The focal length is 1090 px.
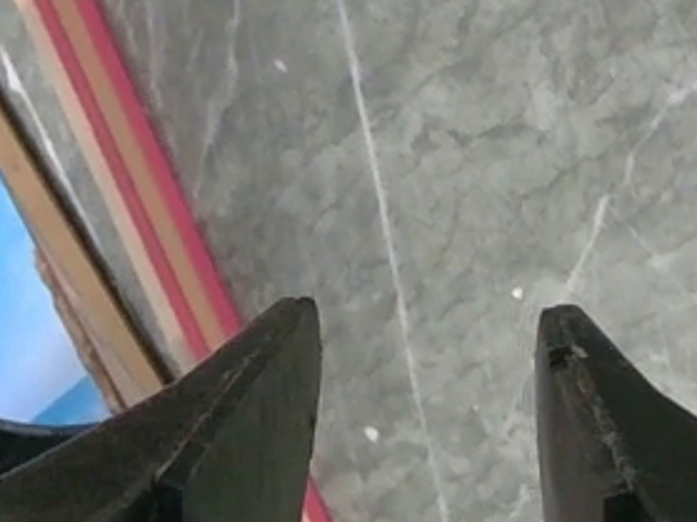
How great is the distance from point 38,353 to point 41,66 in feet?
0.51

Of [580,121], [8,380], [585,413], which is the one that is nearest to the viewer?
[585,413]

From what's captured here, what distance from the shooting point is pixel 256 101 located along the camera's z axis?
0.37 meters

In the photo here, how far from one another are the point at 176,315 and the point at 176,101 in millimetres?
84

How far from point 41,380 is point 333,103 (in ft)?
0.93

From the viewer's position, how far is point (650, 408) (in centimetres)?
9.9

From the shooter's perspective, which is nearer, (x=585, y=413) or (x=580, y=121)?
(x=585, y=413)

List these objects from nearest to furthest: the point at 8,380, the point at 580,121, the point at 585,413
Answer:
the point at 585,413
the point at 580,121
the point at 8,380

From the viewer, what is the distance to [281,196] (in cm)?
37.5

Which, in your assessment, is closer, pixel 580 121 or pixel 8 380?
pixel 580 121

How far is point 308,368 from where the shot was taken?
0.465 ft

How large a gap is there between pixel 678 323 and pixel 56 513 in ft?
0.73

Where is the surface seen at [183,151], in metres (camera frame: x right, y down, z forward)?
(-0.060, -0.041, 0.408)

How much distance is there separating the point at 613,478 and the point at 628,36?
19.3 cm

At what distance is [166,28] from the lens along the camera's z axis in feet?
1.28

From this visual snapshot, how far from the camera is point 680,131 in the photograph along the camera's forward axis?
0.833 feet

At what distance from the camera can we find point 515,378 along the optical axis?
1.066 feet

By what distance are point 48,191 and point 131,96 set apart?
0.288 ft

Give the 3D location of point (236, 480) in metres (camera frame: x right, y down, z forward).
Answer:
(-0.010, 0.020, 0.100)

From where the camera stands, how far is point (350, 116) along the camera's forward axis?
1.103 ft

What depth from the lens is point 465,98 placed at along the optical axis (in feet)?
0.98

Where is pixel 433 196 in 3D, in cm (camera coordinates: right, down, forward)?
(2.6, -2.0, 32.3)
